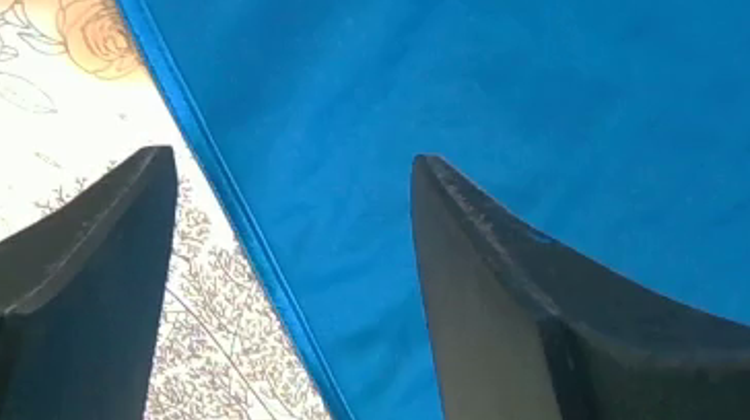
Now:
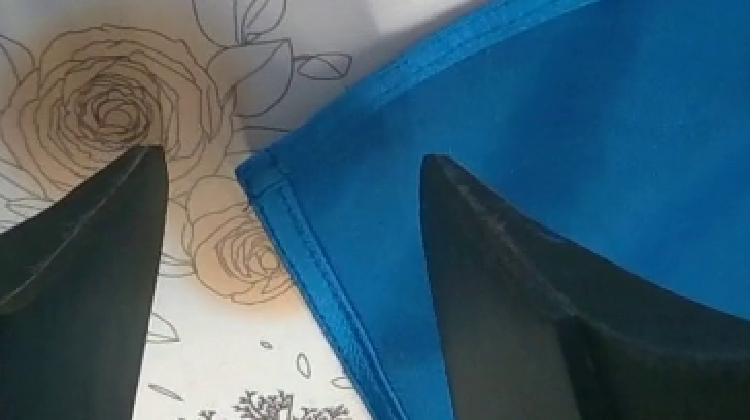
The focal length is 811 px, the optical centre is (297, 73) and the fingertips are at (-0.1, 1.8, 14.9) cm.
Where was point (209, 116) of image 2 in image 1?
out of view
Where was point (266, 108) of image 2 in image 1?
out of view
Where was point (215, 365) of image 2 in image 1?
[84, 134]
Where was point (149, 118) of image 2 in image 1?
out of view
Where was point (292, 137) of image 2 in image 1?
out of view
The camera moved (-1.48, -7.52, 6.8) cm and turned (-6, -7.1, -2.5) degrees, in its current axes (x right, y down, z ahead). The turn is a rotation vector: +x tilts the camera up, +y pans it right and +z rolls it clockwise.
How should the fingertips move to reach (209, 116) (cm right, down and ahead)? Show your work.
Match in image 1: out of view, so can't triangulate
Depth by eye ≈ 15.4 cm
Right of the camera = (x - centre x) × depth / focal length = (209 - 297) × 15.4 / 811 = -1.7 cm
Down from the camera = (y - centre y) × depth / focal length = (116 - 73) × 15.4 / 811 = 0.8 cm
Offset = (right, down, depth) - fingertips = (-1.7, 0.8, 15.4) - (-0.1, 1.8, 14.9) = (-1.6, -1.0, 0.5) cm
Would the fingertips close on that exact spot? maybe
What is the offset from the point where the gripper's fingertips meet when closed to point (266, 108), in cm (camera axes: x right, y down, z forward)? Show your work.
Match in image 1: out of view, so can't triangulate
Depth by eye ≈ 15.5 cm
Right of the camera = (x - centre x) × depth / focal length = (266 - 297) × 15.5 / 811 = -0.6 cm
Down from the camera = (y - centre y) × depth / focal length = (108 - 73) × 15.5 / 811 = 0.7 cm
Offset = (right, down, depth) - fingertips = (-0.6, 0.7, 15.5) - (-0.1, 1.8, 14.9) = (-0.5, -1.1, 0.6) cm
Would the fingertips close on that exact spot? maybe
